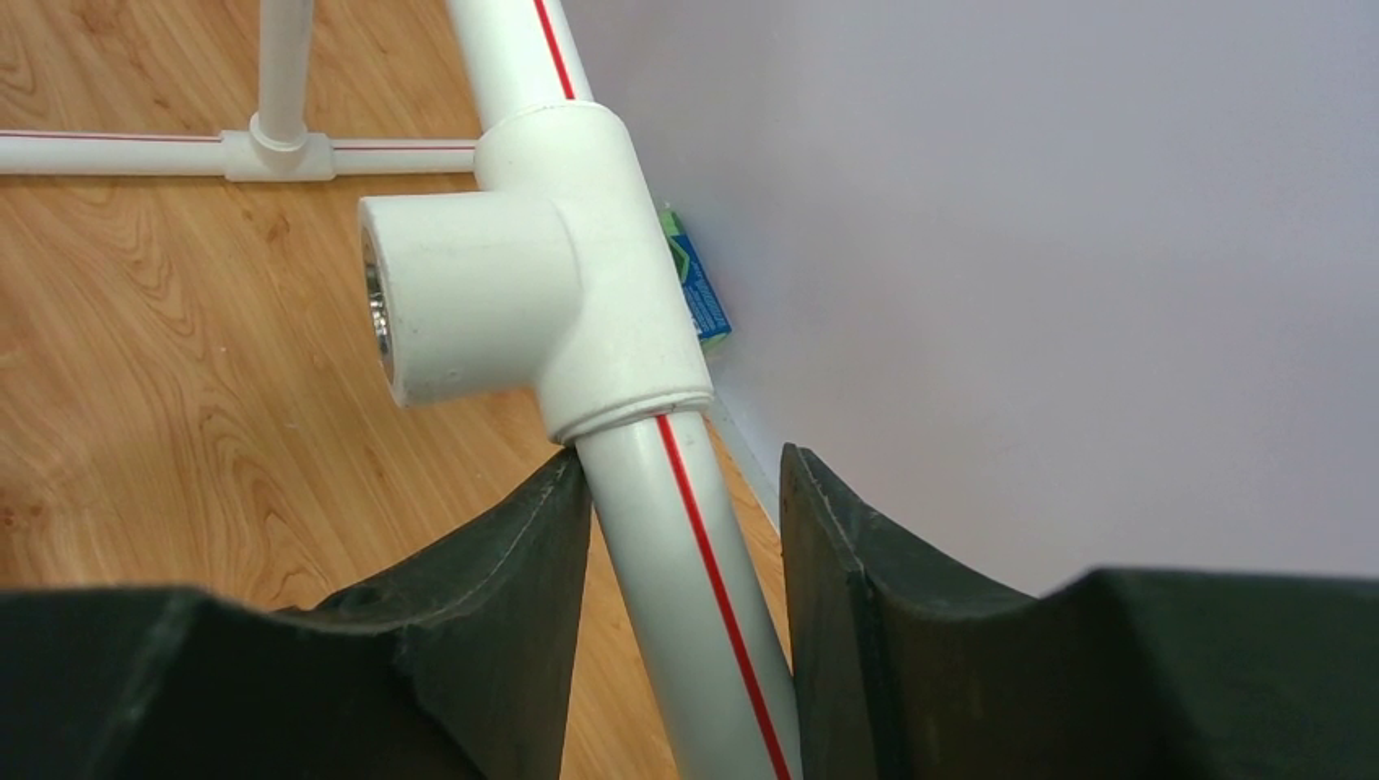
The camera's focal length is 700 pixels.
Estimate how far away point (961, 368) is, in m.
0.46
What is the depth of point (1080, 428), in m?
0.42
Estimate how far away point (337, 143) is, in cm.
51.1
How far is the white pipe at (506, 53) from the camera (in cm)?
14.5
